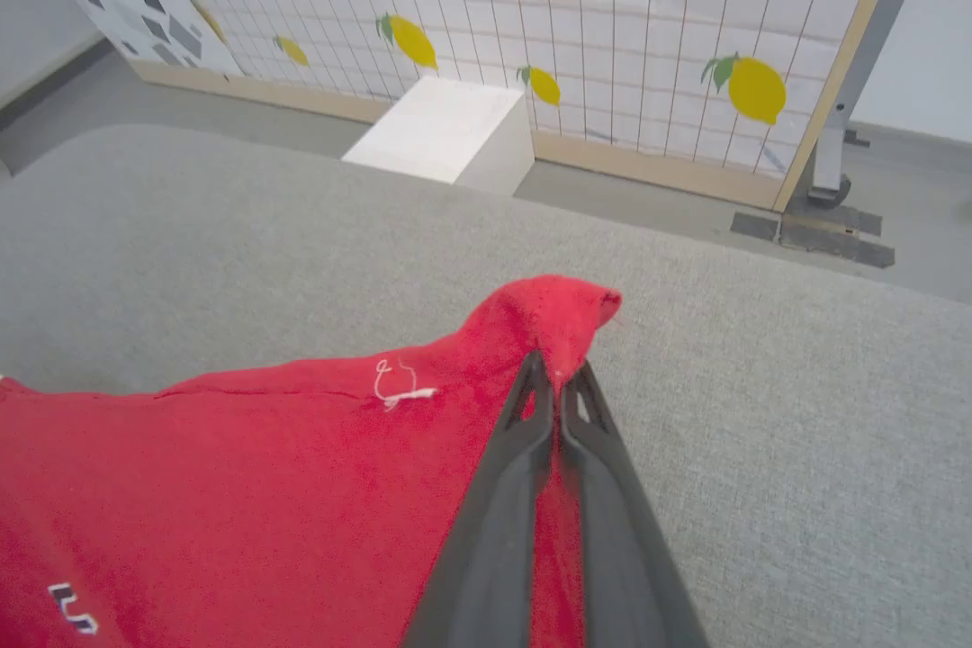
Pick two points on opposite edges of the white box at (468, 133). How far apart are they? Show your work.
True span ≈ 27.5 cm
Edge pixels: (383, 115), (533, 147)
Apparent span = √((533 - 383)² + (147 - 115)²) = 153 px
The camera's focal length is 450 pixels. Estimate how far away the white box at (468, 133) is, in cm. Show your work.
Distance = focal length · true span / apparent span = 450 · 27.5 / 153 = 80.9 cm
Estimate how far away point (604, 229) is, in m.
0.307
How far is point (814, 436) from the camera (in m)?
0.208
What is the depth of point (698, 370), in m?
0.233
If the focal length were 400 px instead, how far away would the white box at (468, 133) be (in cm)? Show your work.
Distance = focal length · true span / apparent span = 400 · 27.5 / 153 = 71.9 cm
